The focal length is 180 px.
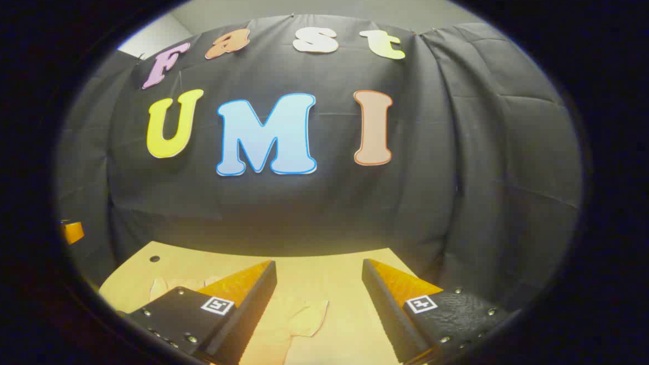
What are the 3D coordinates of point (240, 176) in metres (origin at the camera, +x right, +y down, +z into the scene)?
(-0.291, -0.024, 0.565)

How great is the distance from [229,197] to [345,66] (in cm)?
74.8

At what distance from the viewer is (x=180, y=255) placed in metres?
0.494

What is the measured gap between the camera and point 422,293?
2.89 inches

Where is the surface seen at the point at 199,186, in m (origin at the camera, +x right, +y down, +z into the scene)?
(-0.465, 0.015, 0.543)

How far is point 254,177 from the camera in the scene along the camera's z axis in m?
0.572

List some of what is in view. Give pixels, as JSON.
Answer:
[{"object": "shirt", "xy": [297, 320]}]

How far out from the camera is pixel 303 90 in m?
0.577

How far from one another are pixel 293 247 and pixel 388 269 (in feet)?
1.909

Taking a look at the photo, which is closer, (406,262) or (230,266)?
(230,266)

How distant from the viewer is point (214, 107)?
0.540m

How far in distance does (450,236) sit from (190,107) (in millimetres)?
1221

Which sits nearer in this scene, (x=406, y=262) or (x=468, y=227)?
(x=468, y=227)

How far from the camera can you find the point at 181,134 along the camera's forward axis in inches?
20.15

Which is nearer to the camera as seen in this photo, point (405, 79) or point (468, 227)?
point (468, 227)

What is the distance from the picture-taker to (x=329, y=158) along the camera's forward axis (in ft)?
1.982

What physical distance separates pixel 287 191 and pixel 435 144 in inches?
24.07

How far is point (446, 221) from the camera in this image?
1.912 feet
